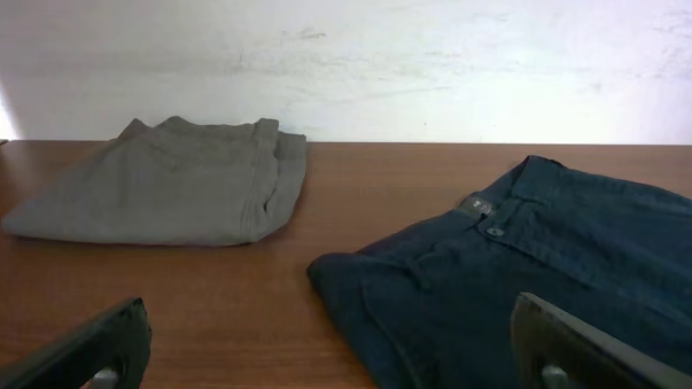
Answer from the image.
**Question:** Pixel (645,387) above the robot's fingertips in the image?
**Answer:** No.

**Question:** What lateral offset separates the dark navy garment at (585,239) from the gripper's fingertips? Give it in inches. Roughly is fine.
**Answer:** 10 in to the right or so.

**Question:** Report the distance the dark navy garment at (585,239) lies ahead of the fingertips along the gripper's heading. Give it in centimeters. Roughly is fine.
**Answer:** 25 cm forward.

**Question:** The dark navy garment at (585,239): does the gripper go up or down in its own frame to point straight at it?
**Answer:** It's down.

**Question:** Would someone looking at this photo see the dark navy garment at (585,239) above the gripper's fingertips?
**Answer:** Yes.

